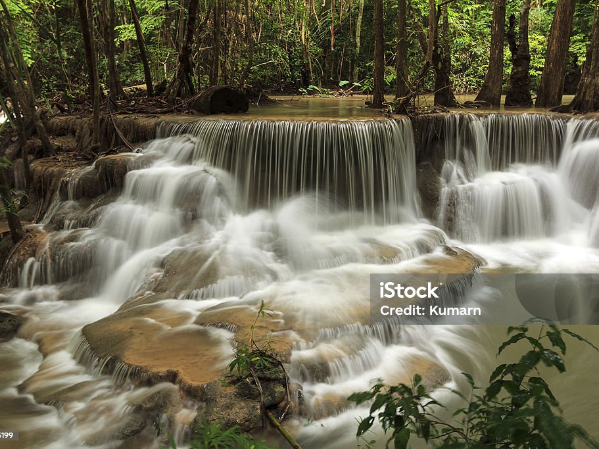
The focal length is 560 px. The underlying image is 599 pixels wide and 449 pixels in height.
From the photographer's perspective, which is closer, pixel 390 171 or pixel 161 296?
pixel 161 296

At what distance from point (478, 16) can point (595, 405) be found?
53.2 feet

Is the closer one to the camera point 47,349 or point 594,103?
point 47,349

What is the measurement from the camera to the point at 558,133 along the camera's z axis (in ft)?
27.5

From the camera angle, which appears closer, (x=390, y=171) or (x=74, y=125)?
(x=390, y=171)

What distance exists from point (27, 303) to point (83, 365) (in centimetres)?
194

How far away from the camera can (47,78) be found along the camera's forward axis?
1301cm

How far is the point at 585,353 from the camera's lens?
485 centimetres

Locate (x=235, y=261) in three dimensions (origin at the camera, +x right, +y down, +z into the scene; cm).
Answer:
(-72, 42, 633)

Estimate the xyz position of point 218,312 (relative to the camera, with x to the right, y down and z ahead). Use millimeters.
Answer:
(-765, 835, 5312)

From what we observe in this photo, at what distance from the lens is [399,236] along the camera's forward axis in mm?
7282

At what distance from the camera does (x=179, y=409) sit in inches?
160

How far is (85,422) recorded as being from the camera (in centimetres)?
408

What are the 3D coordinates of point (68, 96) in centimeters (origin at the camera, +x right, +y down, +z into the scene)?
(-471, -262, 1148)

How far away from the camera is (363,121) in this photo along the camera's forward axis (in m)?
7.88

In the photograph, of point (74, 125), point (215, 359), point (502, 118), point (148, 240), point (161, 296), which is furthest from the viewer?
point (74, 125)

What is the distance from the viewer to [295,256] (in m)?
6.56

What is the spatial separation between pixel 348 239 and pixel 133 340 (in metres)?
3.20

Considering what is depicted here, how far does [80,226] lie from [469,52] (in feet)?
43.2

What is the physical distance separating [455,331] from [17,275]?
16.6 feet

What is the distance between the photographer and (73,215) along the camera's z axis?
291 inches

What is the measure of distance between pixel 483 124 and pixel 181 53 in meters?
5.72

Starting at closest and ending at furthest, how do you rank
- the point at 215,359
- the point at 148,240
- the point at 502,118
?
the point at 215,359 → the point at 148,240 → the point at 502,118
